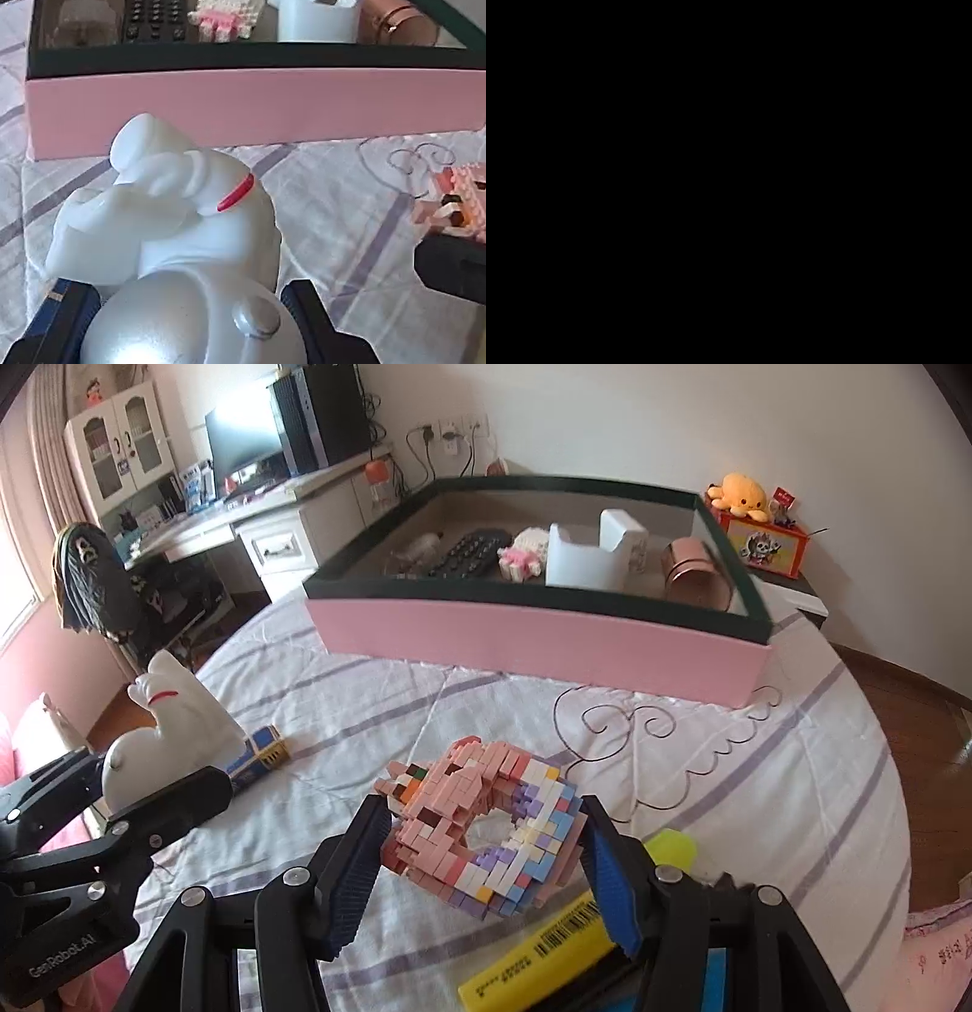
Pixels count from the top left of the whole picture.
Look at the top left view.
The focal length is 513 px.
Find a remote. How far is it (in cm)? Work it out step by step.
Pixel: (154, 16)
Opposite edges: (122, 15), (187, 15)
Apparent size = 187 - 122 = 65 px
Physical size ≈ 4.4 cm
Depth = focal length * physical size / apparent size = 513 * 4.4 / 65 = 34.7 cm
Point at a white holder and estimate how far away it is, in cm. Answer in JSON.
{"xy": [314, 11], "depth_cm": 29.4}
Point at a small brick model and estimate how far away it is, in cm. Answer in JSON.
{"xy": [229, 12], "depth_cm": 33.7}
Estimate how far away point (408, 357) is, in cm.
17.5
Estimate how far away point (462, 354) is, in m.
0.18
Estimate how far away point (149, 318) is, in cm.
8.3
